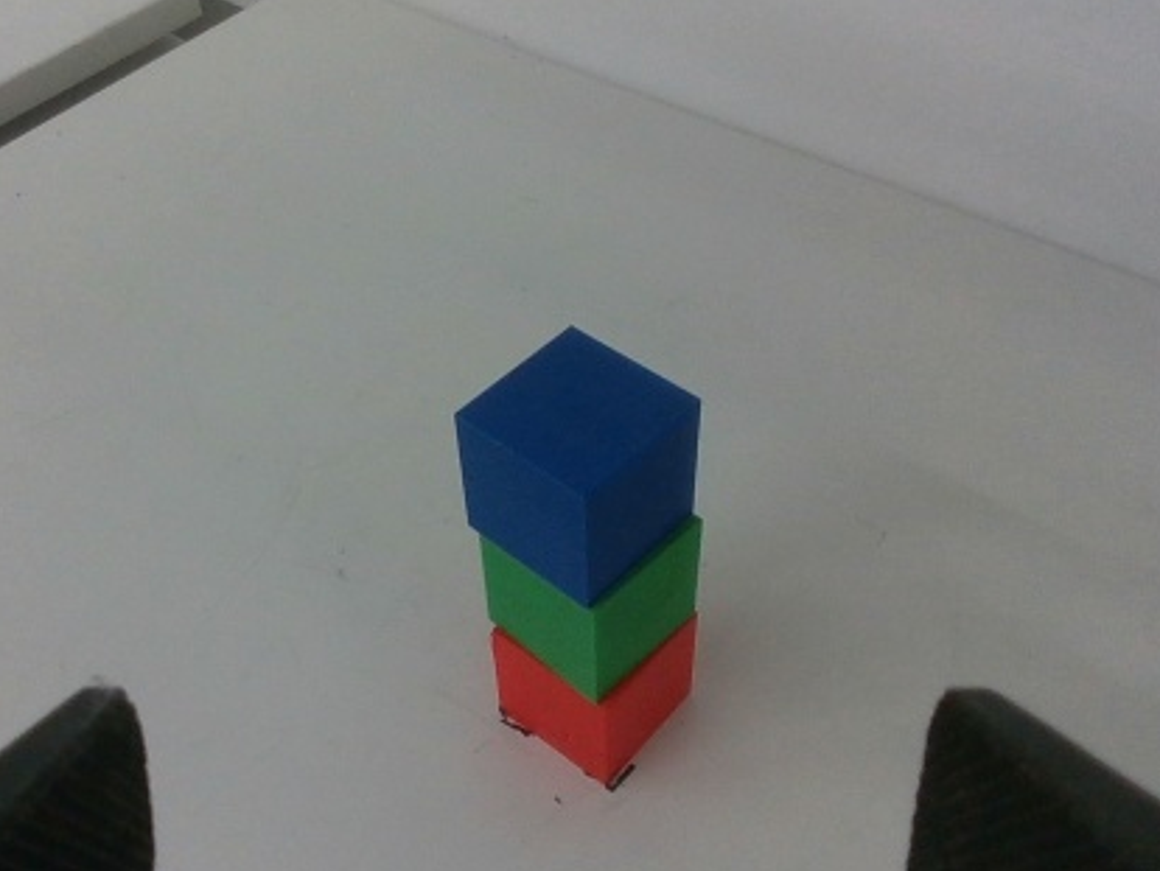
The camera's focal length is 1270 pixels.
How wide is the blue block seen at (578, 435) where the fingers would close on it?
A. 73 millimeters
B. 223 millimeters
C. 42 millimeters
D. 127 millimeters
A. 73 millimeters
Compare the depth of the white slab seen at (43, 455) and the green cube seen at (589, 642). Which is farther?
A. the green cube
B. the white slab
B. the white slab
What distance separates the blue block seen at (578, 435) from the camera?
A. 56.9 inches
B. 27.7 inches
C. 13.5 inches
C. 13.5 inches
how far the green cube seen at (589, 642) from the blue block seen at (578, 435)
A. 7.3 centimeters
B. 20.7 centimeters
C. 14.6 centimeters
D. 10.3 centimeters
A. 7.3 centimeters
